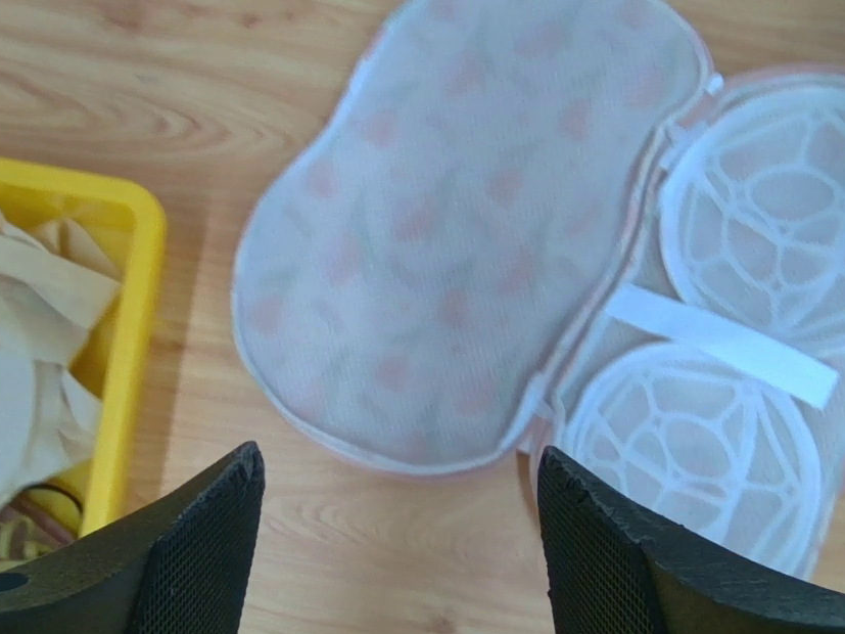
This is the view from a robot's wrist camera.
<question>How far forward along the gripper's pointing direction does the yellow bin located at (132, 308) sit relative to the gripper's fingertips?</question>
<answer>14.1 centimeters</answer>
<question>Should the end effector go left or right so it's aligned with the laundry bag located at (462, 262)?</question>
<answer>right</answer>
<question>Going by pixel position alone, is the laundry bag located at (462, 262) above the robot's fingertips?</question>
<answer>yes</answer>
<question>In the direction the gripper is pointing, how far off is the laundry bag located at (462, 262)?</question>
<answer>21.4 centimeters</answer>
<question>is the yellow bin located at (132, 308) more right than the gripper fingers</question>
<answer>no</answer>
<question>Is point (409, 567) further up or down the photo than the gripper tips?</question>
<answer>down</answer>
